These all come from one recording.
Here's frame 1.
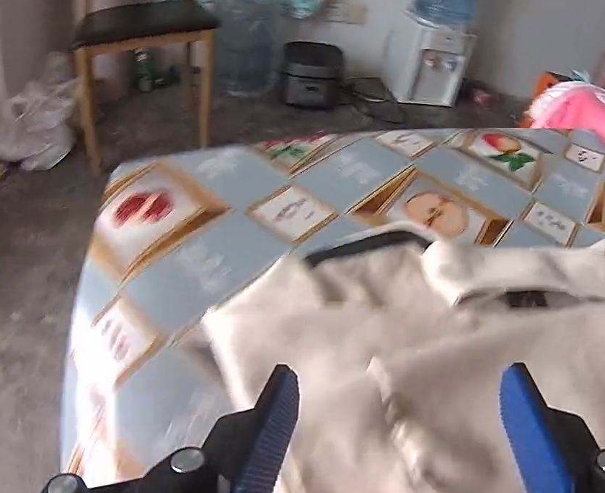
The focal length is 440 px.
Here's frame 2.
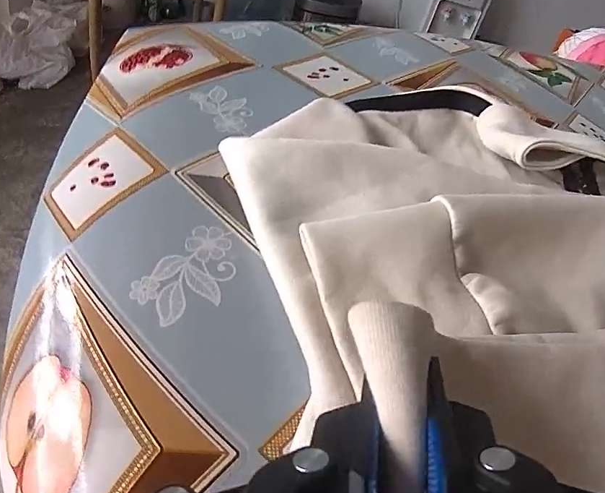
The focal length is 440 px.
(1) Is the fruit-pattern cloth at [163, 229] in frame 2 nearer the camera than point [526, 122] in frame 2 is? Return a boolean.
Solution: true
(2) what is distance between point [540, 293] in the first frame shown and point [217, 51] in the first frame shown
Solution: 152.3 cm
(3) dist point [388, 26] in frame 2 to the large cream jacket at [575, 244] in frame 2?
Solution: 185.0 cm
